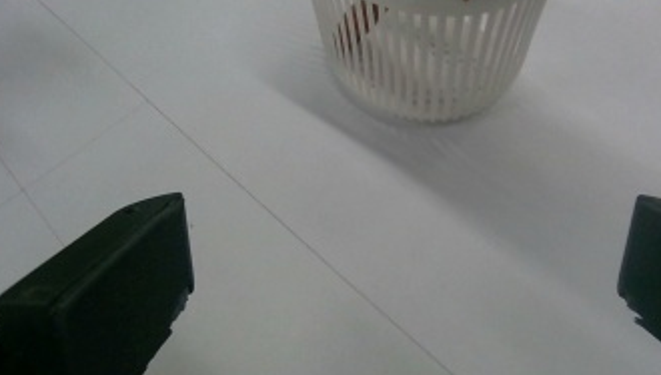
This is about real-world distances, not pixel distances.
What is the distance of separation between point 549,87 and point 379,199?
0.13 meters

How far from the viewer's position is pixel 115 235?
0.07 meters

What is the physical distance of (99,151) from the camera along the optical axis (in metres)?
0.29

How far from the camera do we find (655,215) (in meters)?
0.08

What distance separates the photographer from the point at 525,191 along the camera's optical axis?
0.745 ft

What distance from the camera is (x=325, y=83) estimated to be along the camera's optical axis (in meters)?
0.29

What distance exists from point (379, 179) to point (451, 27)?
90mm

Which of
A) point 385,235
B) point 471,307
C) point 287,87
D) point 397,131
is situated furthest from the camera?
point 287,87

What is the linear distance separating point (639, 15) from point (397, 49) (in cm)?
19.6

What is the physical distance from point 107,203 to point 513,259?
231 millimetres

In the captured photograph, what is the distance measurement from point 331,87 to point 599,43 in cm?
18.0

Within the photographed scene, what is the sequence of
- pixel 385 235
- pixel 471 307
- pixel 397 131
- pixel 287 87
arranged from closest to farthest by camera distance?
1. pixel 471 307
2. pixel 385 235
3. pixel 397 131
4. pixel 287 87

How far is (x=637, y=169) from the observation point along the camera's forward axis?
22.3cm

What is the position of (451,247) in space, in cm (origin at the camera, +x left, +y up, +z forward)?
(-6.2, -3.1, 21.8)

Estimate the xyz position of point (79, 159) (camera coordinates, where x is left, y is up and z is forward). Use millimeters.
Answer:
(159, 18, 289)

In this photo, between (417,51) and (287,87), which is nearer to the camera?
(417,51)

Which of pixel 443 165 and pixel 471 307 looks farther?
pixel 443 165

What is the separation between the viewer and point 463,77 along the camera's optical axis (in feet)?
0.73

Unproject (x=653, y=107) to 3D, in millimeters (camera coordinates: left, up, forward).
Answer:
(-191, 47, 240)

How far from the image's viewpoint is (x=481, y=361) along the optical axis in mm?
189

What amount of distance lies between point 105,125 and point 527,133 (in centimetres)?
27.1

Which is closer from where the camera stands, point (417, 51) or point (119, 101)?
point (417, 51)

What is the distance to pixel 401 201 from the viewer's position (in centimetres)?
23.6
